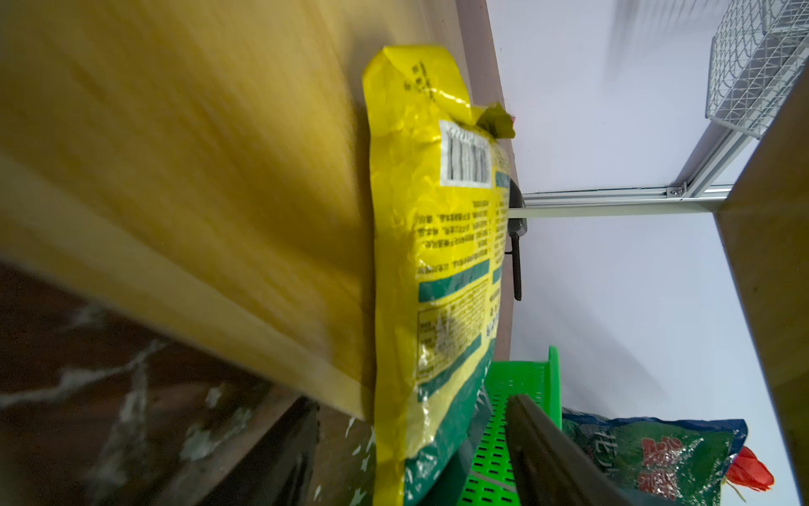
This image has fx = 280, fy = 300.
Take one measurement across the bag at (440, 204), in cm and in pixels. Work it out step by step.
Real size ≈ 13.7 cm
Edge pixels: (436, 47), (447, 461)
Size in the image = √((447 − 436)² + (461 − 47)²) = 414 px
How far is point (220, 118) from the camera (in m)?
0.054
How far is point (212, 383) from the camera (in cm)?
8.6
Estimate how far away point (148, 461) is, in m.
0.073
